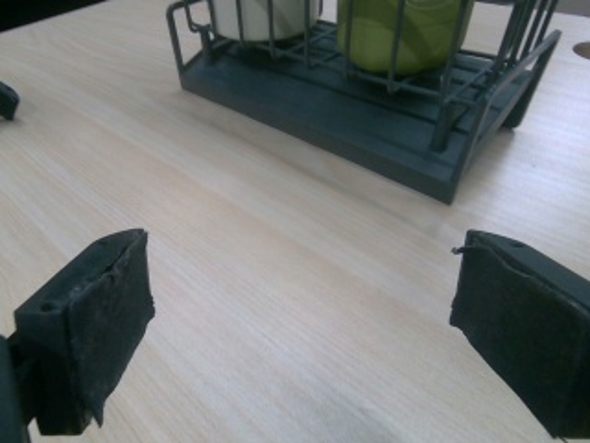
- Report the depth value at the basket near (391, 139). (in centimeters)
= 22.9
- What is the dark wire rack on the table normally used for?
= Holding or drying dishes
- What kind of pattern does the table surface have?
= The table surface has a light wood-grain pattern with fine streaks.
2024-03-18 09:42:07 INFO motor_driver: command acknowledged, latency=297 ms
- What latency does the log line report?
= The log line reports a latency of 297 ms.
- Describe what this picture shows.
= Two dark gripper fingers are held open over a light wooden table, with a dark wire rack holding a white item and a green item behind them.
